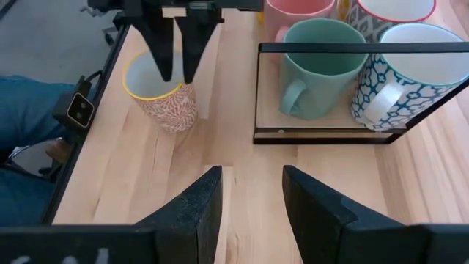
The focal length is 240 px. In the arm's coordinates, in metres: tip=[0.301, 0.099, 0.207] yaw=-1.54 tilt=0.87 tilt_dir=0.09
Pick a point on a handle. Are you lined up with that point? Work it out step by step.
Handle: at (297, 87)
Spot straight below the gripper: (252, 232)
Offset right in the picture ≈ 0.051 m
Offset up in the picture ≈ 0.124 m
Picture right, in the arm's axes = (cos(yaw), sin(yaw)) = (cos(-1.54), sin(-1.54)) = (0.031, -1.000)
Picture up, in the arm's axes = (-sin(yaw), cos(yaw)) = (1.000, 0.031)
Move = offset right * picture right + offset up * picture up = 0.051 * (0.031, -1.000) + 0.124 * (1.000, 0.031) = (0.126, -0.047) m
Target = tip + move = (0.301, 0.099) + (0.126, -0.047) = (0.427, 0.052) m
Length of the move = sqrt(0.126^2 + (-0.047)^2) = 0.134 m
Lined up (within 0.02 m)? 0.134 >= 0.02, so no
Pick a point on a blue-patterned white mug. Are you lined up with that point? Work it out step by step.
Blue-patterned white mug: at (406, 81)
Spot straight below the gripper: (252, 232)
Offset right in the picture ≈ 0.147 m
Offset up in the picture ≈ 0.113 m
Picture right, in the arm's axes = (cos(yaw), sin(yaw)) = (cos(-1.54), sin(-1.54)) = (0.031, -1.000)
Picture up, in the arm's axes = (-sin(yaw), cos(yaw)) = (1.000, 0.031)
Move = offset right * picture right + offset up * picture up = 0.147 * (0.031, -1.000) + 0.113 * (1.000, 0.031) = (0.118, -0.143) m
Target = tip + move = (0.301, 0.099) + (0.118, -0.143) = (0.419, -0.044) m
Length of the move = sqrt(0.118^2 + (-0.143)^2) = 0.185 m
Lined up (within 0.02 m)? 0.185 >= 0.02, so no
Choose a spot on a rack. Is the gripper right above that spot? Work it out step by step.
Rack: at (281, 129)
Spot straight below the gripper: (252, 232)
Offset right in the picture ≈ 0.044 m
Offset up in the picture ≈ 0.125 m
Picture right, in the arm's axes = (cos(yaw), sin(yaw)) = (cos(-1.54), sin(-1.54)) = (0.031, -1.000)
Picture up, in the arm's axes = (-sin(yaw), cos(yaw)) = (1.000, 0.031)
Move = offset right * picture right + offset up * picture up = 0.044 * (0.031, -1.000) + 0.125 * (1.000, 0.031) = (0.126, -0.040) m
Target = tip + move = (0.301, 0.099) + (0.126, -0.040) = (0.427, 0.059) m
Length of the move = sqrt(0.126^2 + (-0.040)^2) = 0.132 m
Lined up (within 0.02 m)? 0.132 >= 0.02, so no
